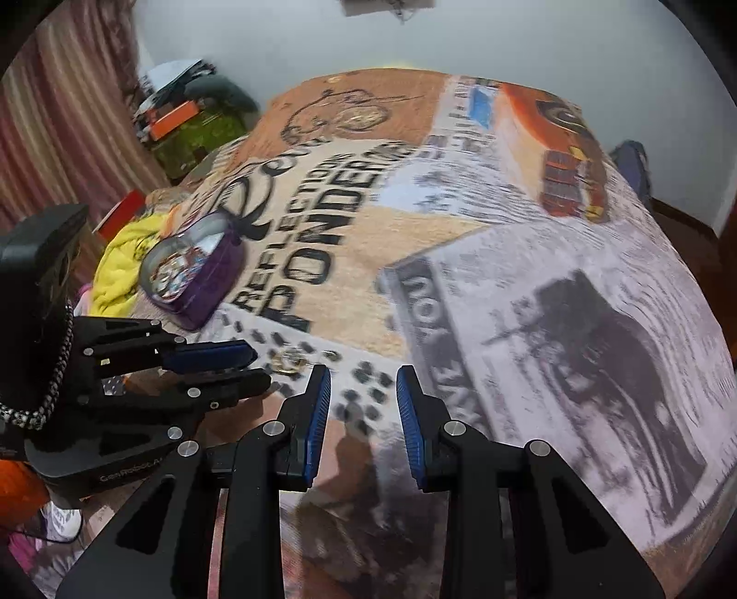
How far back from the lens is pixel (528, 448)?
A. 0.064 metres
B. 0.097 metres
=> A
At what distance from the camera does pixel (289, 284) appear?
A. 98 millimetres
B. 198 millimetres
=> B
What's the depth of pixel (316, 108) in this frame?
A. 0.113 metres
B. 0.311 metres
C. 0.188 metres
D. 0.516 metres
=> D
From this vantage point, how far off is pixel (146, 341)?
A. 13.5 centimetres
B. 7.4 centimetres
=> A
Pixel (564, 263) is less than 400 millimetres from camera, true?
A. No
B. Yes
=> B
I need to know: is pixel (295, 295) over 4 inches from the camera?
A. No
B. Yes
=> B
